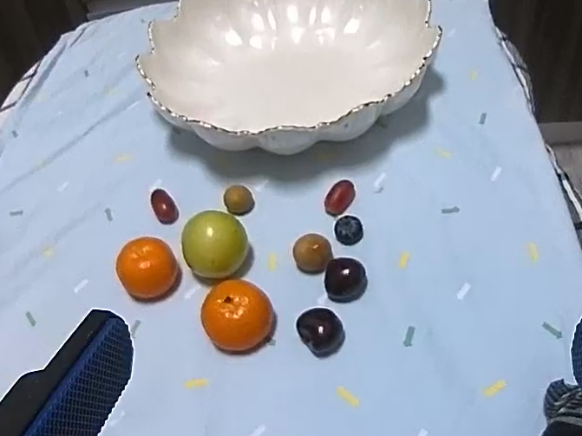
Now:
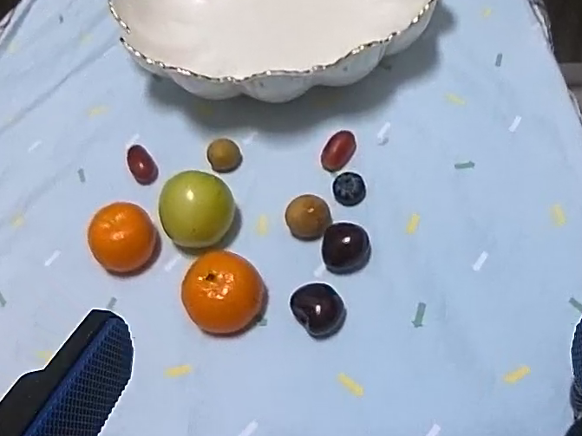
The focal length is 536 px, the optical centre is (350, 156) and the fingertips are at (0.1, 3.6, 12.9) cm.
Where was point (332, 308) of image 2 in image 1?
[333, 329]
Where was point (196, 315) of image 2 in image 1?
[213, 334]
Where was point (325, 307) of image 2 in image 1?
[327, 328]
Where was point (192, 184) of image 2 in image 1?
[211, 222]
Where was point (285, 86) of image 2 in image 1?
[294, 140]
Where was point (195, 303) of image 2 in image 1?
[213, 323]
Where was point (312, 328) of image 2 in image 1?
[315, 346]
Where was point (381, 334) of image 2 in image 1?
[375, 352]
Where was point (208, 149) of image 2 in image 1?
[224, 194]
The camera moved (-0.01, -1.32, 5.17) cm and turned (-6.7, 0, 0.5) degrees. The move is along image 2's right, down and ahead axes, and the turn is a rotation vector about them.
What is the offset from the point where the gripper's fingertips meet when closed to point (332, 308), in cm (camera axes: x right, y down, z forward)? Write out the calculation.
Same point in image 1: (333, 329)
Lens distortion: too large to triangulate
Depth by eye: about 29.1 cm
Right of the camera: about -1.0 cm
Down from the camera: about 8.5 cm
Offset = (right, down, depth) - fingertips = (-1.0, 8.5, 29.1) - (0.1, 3.6, 12.9) = (-1.1, 4.9, 16.2) cm
Is that point where the fingertips would close? no
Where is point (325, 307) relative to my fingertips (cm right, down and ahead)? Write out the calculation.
Same point in image 1: (327, 328)
Lens distortion: too large to triangulate
Depth by eye: about 29.0 cm
Right of the camera: about -1.4 cm
Down from the camera: about 8.4 cm
Offset = (right, down, depth) - fingertips = (-1.4, 8.4, 29.0) - (0.1, 3.6, 12.9) = (-1.5, 4.8, 16.1) cm
Is that point where the fingertips would close? no
